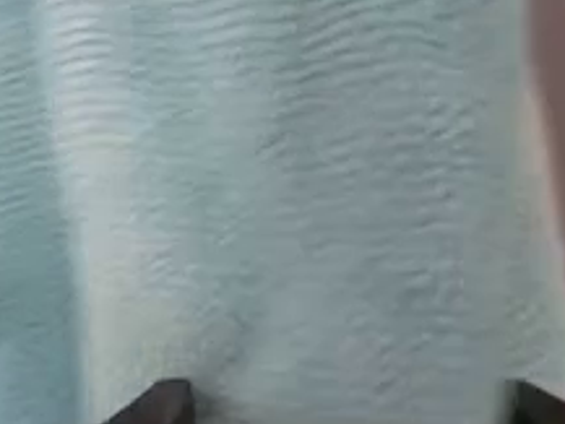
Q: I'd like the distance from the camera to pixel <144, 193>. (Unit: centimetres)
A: About 12.3 centimetres.
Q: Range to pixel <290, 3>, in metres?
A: Depth: 0.118 metres.
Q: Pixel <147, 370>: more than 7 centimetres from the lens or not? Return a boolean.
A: True
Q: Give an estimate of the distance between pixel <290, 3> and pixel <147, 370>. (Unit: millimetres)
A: My estimate is 56 millimetres.
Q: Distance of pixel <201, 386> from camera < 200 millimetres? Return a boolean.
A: True
